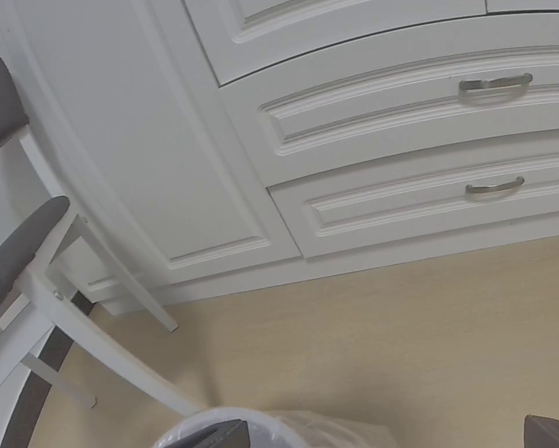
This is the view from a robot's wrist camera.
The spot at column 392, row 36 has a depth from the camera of 14 inches.
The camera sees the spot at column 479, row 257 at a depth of 21 inches.
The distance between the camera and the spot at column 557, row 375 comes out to 11 inches.
